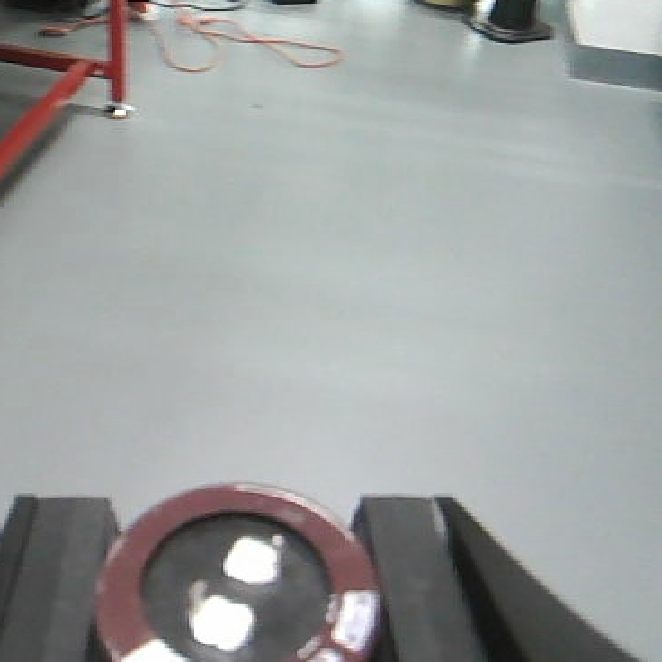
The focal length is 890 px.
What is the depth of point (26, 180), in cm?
226.3
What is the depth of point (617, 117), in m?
2.779
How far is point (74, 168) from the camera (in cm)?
233.8
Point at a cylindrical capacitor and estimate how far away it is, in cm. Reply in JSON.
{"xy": [240, 596], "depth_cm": 10.6}
